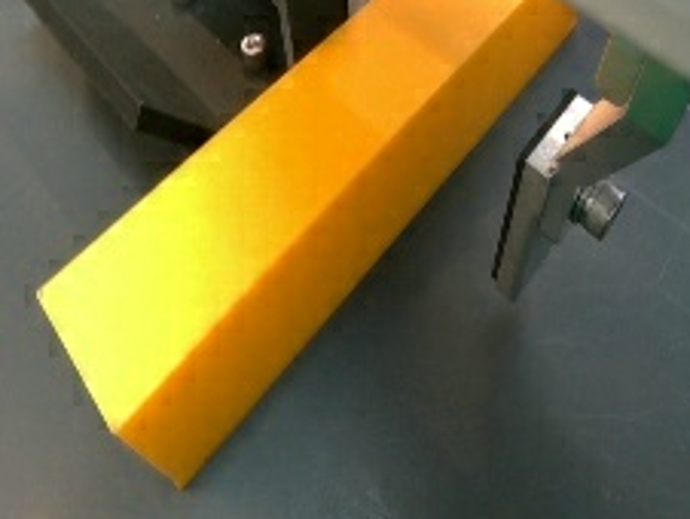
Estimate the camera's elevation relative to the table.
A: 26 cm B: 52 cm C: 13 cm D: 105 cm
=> C: 13 cm
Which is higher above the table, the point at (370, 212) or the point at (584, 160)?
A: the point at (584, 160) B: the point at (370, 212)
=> A: the point at (584, 160)
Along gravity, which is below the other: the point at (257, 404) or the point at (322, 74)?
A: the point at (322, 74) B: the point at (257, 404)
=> B: the point at (257, 404)
